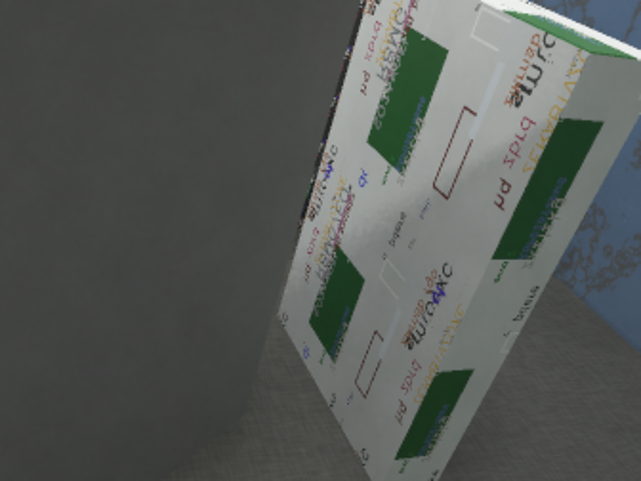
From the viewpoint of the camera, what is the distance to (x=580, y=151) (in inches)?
14.75

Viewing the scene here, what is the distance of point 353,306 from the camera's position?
52.3cm

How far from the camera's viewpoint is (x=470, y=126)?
412 millimetres

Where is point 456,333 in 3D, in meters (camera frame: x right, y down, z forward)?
(0.082, 0.057, 0.420)

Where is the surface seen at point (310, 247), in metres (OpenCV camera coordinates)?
(-0.010, 0.007, 0.589)

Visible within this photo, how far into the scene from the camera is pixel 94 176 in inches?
10.18

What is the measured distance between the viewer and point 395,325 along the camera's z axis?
0.474m

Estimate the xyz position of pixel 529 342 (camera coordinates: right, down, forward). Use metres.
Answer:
(0.216, 0.108, 0.726)

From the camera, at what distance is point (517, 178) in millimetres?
378

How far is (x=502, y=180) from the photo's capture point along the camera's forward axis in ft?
1.272

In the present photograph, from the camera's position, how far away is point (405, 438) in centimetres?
46.3

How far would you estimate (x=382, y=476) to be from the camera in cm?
48.5

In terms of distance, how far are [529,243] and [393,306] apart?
11.1cm
